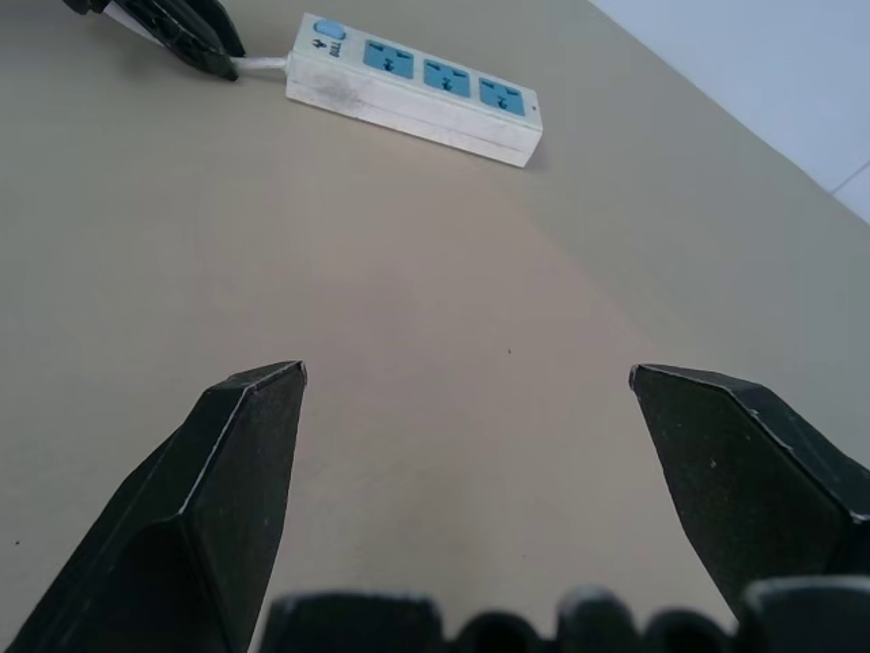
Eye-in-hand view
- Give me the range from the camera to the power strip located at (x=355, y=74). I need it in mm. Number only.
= 351
